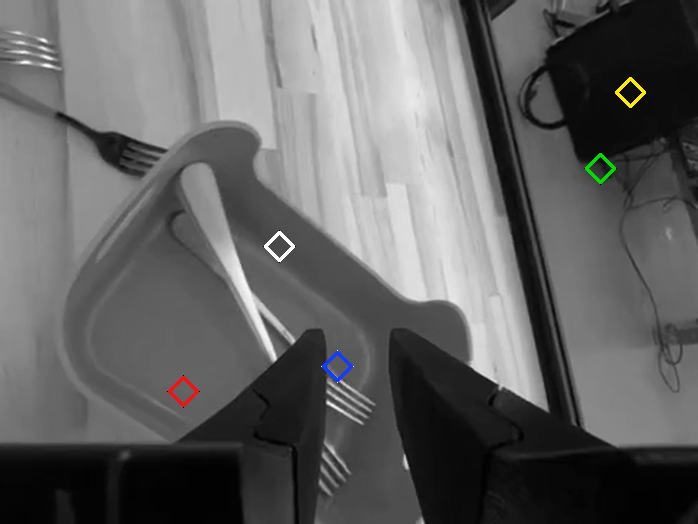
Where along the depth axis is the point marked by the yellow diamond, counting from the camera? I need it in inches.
82.0in

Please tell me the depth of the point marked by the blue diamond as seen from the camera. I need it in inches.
12.4in

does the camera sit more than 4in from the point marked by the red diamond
yes

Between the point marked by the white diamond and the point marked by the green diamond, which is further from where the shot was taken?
the point marked by the green diamond

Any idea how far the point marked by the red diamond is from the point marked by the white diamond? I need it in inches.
4.1in

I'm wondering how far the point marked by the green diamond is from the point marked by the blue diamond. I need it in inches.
101.0in

